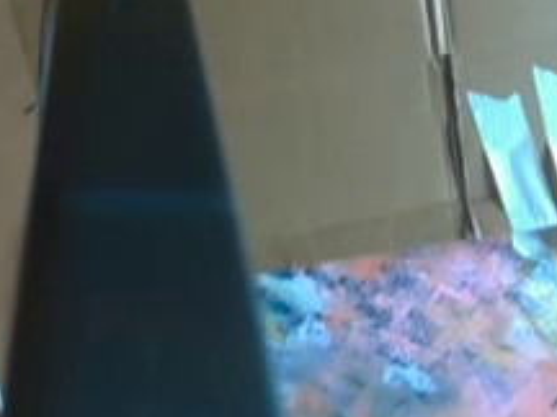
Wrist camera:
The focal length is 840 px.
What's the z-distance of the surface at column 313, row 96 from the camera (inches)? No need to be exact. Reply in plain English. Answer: Approximately 37 inches.
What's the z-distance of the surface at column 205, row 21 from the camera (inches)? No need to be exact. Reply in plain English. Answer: Approximately 35 inches.
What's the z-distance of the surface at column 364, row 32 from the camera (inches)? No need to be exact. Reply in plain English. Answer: Approximately 36 inches.
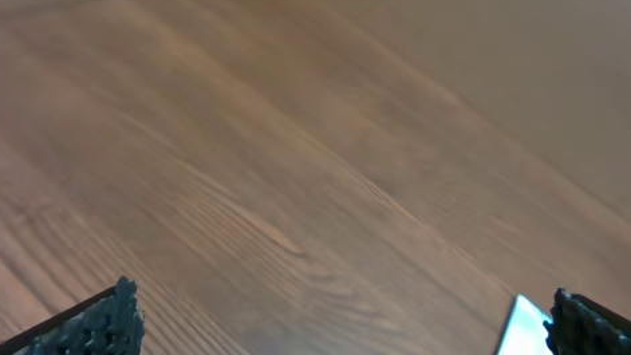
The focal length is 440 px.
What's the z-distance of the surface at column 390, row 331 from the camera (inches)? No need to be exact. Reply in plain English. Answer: Approximately 18 inches.
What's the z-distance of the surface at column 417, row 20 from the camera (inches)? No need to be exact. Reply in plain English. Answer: Approximately 33 inches.
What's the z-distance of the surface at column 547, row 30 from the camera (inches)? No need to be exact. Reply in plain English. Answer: Approximately 28 inches.
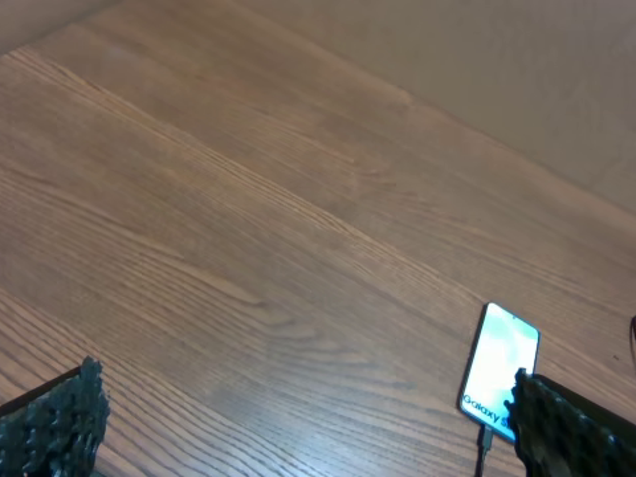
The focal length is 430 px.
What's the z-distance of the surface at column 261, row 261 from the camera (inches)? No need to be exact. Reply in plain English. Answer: Approximately 19 inches.
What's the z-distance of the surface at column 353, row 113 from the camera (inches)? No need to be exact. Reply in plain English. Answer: Approximately 28 inches.
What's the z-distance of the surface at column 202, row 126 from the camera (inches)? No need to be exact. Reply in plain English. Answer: Approximately 23 inches.
